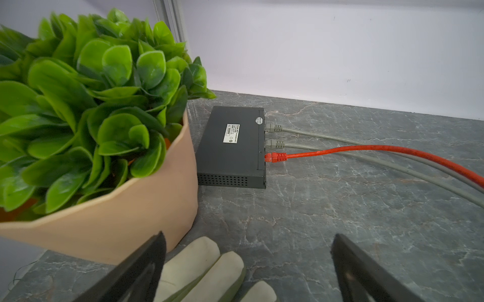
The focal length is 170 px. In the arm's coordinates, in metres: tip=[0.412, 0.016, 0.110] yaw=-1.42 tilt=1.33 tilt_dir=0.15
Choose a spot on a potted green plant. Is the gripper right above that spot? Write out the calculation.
Potted green plant: pixel (98, 83)
Going straight down, the gripper lands at: (244, 292)
Gap right in the picture ≈ -0.074 m
Gap up in the picture ≈ 0.050 m
Picture right, in the arm's axes = (cos(yaw), sin(yaw)) = (cos(-1.42), sin(-1.42)) = (0.150, -0.989)
Picture up, in the arm's axes = (-sin(yaw), cos(yaw)) = (0.989, 0.150)
Move = gap right × picture right + gap up × picture up = -0.074 × (0.150, -0.989) + 0.050 × (0.989, 0.150) = (0.038, 0.081) m
New position = tip + move = (0.412, 0.016) + (0.038, 0.081) = (0.450, 0.097) m
Distance to move = √(0.038² + 0.081²) = 0.089 m
Lined up (within 0.02 m)? 0.089 ≥ 0.02, so no
